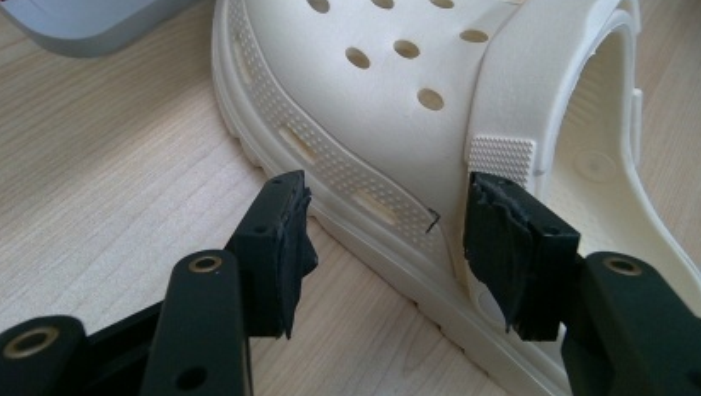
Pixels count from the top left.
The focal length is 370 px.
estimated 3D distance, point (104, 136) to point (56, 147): 1.7 cm.
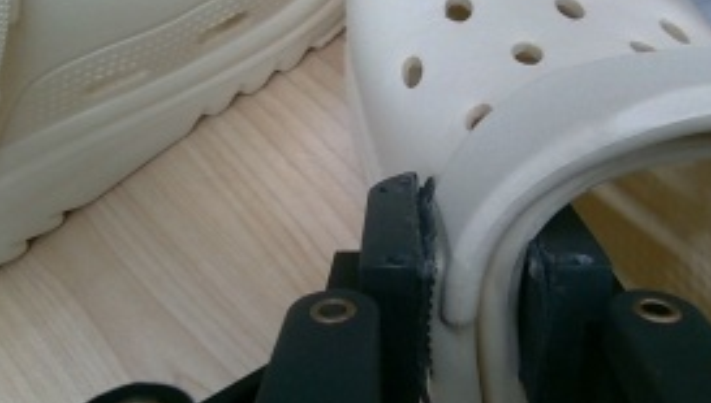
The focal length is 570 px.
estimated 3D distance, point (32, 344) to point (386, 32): 16.0 cm.
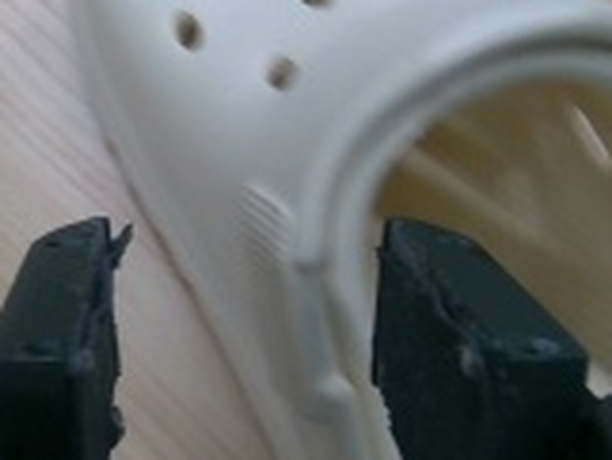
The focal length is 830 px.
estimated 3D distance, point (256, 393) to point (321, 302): 10.3 cm.
